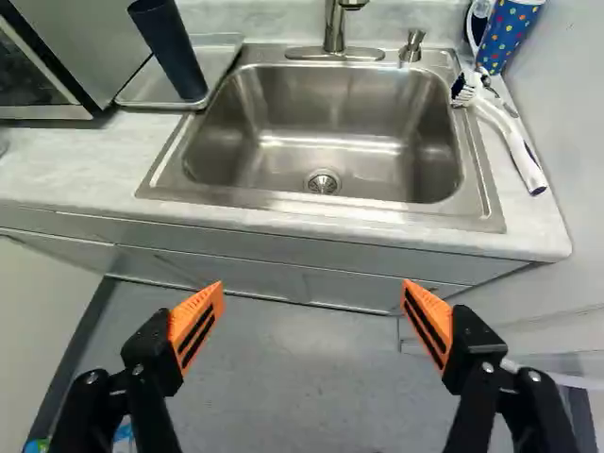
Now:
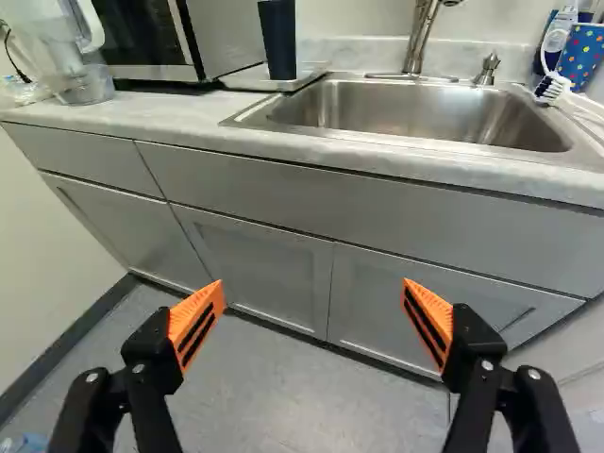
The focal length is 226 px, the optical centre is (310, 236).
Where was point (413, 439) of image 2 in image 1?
[372, 356]
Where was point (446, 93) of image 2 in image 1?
[372, 77]
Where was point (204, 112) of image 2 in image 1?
[115, 170]
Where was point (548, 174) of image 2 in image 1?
[423, 235]
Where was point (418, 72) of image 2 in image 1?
[341, 49]
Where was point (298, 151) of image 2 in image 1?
[222, 223]
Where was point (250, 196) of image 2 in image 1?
[193, 244]
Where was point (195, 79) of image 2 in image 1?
[88, 117]
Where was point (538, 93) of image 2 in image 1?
[454, 93]
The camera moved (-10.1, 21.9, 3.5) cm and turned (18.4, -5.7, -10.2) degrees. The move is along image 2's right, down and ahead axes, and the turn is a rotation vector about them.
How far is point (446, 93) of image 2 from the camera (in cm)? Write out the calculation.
In image 1: (372, 77)
Lens distortion: small
With the camera's turn undone = (372, 77) rotated by (-18.4, 5.7, 10.2) degrees = (405, 177)
Disparity in y = 177 − 93 = 84 px
Pixels from centre = 177 − 236 = -59 px
Depth = (focal length × move down − pixels from centre × move ahead) / disparity = (226 × 21.9 − (-59) × 3.5) / 84 = (4949.4 − (-206.5)) / 84 = 5155.9 / 84 = 61.4 cm
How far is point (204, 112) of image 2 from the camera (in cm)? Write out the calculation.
In image 1: (115, 170)
Lens distortion: small
With the camera's turn undone = (115, 170) rotated by (-18.4, 5.7, 10.2) degrees = (167, 219)
Disparity in y = 219 − 112 = 107 px
Pixels from centre = 219 − 236 = -17 px
Depth = (focal length × move down − pixels from centre × move ahead) / disparity = (226 × 21.9 − (-17) × 3.5) / 107 = (4949.4 − (-59.5)) / 107 = 5008.9 / 107 = 46.8 cm
